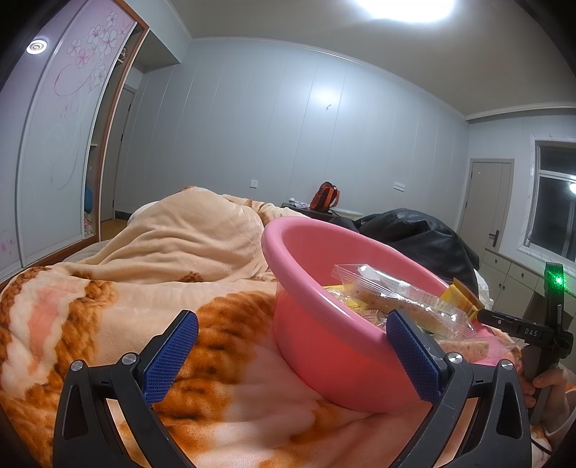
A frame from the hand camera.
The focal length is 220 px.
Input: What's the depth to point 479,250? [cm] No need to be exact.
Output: 273 centimetres
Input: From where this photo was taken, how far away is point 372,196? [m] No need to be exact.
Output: 3.25 metres
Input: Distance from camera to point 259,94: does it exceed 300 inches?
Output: no
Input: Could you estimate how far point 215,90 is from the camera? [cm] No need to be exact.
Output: 261 centimetres
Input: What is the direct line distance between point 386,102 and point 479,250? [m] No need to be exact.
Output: 2.90 metres
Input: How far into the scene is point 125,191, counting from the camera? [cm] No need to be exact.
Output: 288 centimetres
